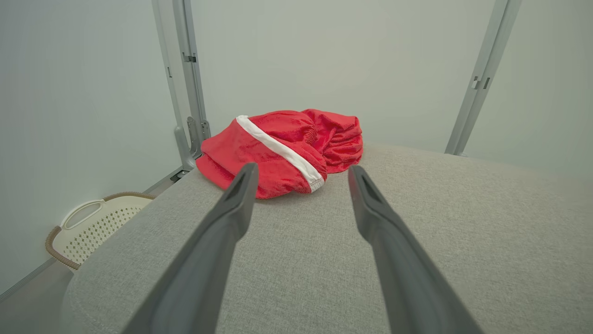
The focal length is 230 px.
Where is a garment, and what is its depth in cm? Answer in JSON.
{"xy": [282, 150], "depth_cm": 30.5}
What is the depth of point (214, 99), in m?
0.89
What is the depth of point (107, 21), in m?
0.55
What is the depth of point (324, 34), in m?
0.69
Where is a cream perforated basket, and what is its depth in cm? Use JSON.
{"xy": [92, 227], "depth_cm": 57.8}
